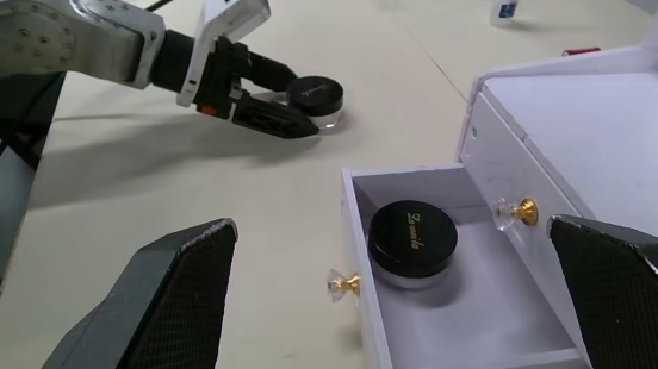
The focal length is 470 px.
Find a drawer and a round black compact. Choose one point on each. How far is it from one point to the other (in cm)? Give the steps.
Drawer: at (476, 343), depth: about 26.8 cm
Round black compact: at (413, 235), depth: about 27.8 cm
Offset across the image: about 7.1 cm
Depth offset = 27.8 - 26.8 = 1.0 cm
Total distance = sqrt(offset across the image^2 + depth offset^2) = sqrt(7.1^2 + 1.0^2) = 7.2 cm
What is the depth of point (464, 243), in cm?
31.4
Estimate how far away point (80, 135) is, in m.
0.395
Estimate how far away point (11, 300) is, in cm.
28.0
